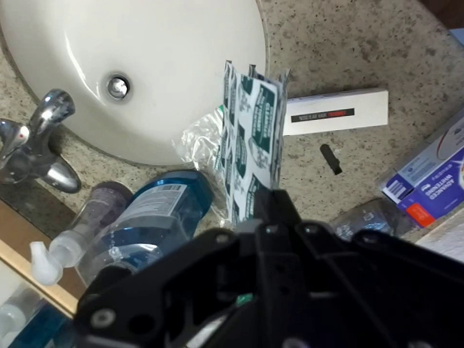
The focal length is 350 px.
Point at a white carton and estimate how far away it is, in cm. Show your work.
Location: (335, 113)
Endpoints: (333, 93), (337, 130)
Size in pixels = √((337 − 333)² + (130 − 93)²) = 37 px
True size ≈ 4.5 cm
Distance from the camera = focal length × true size / size in pixels = 350 × 4.5 / 37 = 42.6 cm
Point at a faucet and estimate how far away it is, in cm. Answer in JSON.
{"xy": [38, 145], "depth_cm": 48.1}
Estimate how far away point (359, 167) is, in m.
0.49
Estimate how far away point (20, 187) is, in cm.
54.2
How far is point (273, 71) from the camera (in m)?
0.47
